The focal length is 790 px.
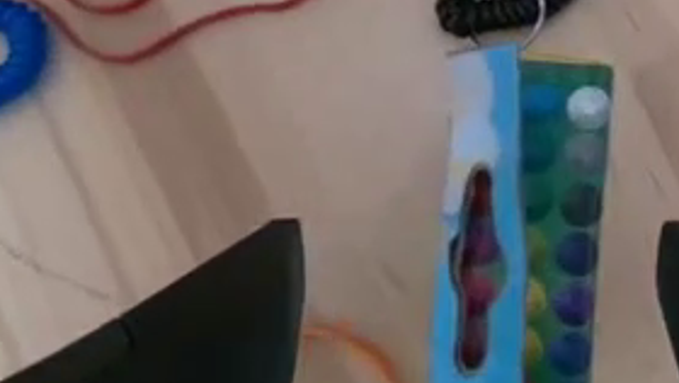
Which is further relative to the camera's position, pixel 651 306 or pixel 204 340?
pixel 651 306

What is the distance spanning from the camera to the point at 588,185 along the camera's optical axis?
127 millimetres

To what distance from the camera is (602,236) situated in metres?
0.217

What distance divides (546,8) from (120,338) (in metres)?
0.173

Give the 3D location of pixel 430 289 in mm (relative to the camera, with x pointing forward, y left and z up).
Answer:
(226, -27, -28)

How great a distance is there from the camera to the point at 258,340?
0.087 meters

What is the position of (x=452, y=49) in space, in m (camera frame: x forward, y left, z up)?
(0.227, -0.033, 0.042)

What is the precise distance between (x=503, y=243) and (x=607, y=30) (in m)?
0.121

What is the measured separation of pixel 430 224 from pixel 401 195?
0.012 m

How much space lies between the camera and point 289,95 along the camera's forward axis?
0.776 feet

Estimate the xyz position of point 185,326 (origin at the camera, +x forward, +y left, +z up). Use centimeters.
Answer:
(7.7, 1.4, -1.3)

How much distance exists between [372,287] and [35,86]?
4.84 inches

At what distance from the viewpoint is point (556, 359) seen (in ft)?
0.414

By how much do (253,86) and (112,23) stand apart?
0.050 metres

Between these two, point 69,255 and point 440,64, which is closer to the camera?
point 440,64

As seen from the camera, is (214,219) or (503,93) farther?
(214,219)

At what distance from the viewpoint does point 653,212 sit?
0.214 meters

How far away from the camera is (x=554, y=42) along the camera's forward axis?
0.726ft

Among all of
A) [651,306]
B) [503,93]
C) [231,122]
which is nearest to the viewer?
[503,93]

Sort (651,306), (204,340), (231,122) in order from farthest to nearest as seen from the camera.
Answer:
(231,122), (651,306), (204,340)

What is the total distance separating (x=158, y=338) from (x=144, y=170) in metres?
0.176

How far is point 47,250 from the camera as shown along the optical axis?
0.822 feet

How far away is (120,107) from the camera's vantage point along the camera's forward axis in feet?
0.811
